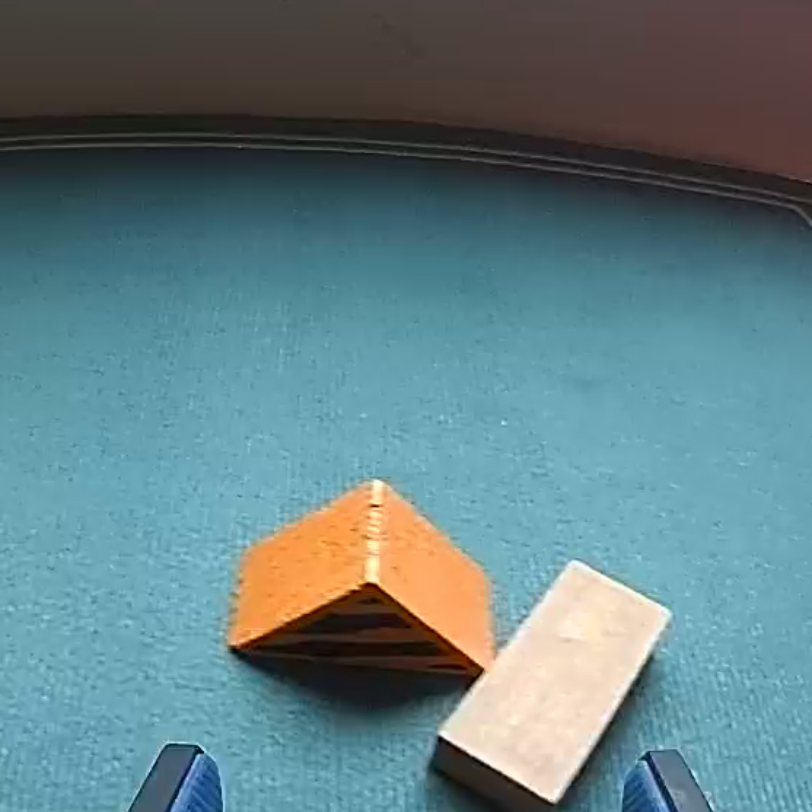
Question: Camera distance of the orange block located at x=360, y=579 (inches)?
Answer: Depth: 6.9 inches.

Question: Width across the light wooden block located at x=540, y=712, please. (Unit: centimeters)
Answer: About 2.7 centimeters.

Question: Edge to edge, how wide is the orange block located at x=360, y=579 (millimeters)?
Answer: It measures about 39 millimeters.

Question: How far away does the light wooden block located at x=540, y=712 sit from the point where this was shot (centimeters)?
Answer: About 17.5 centimeters.

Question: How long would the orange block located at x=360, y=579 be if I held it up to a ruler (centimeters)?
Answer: close to 5.6 centimeters

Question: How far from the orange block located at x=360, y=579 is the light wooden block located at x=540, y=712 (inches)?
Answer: 1.7 inches or so.

